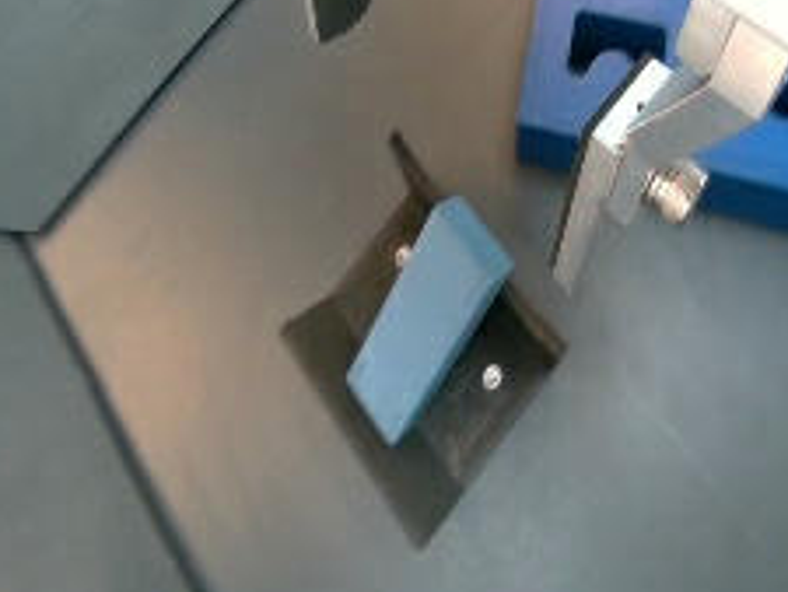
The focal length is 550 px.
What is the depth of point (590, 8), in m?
0.31
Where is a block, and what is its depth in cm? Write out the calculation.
Position in the image: (453, 271)
Endpoints: (388, 298), (463, 343)
Size in the image = √((463 - 388)² + (343 - 298)²) = 87 px
True size ≈ 4.5 cm
Depth = focal length · true size / size in the image = 550 · 4.5 / 87 = 28.4 cm
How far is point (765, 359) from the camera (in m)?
0.31
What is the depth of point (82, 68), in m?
0.38
